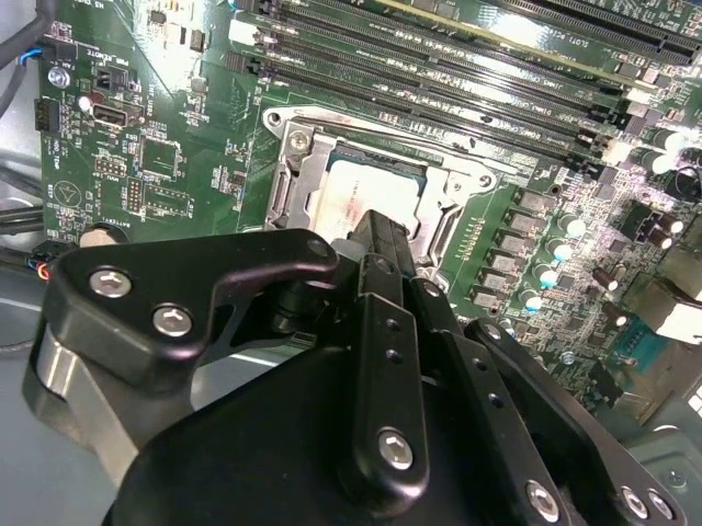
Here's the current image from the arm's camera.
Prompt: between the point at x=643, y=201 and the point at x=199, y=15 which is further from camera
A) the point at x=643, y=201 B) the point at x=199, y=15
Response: A

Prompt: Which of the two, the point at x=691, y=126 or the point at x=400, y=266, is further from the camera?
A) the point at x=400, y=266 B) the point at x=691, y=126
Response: B

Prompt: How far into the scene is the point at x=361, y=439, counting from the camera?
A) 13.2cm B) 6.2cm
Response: B

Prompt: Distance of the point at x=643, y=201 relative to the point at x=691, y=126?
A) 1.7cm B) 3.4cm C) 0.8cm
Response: B

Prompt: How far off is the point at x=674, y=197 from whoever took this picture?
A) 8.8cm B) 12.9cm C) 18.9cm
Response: C

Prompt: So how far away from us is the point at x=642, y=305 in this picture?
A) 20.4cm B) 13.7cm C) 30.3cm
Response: A

